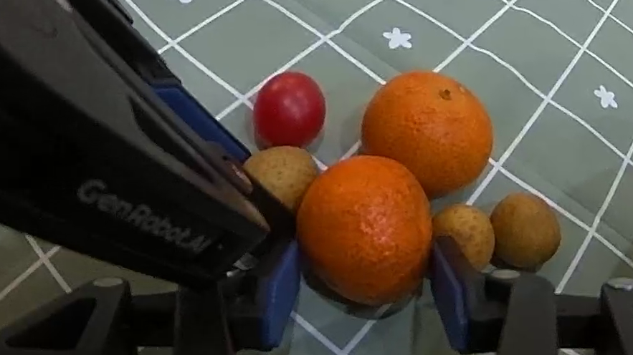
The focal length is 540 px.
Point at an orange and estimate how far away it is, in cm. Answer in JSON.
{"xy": [365, 215], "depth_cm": 13.3}
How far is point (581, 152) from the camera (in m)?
0.225
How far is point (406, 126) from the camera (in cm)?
17.7
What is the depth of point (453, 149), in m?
0.177
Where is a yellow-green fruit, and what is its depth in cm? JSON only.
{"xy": [460, 222], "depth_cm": 16.9}
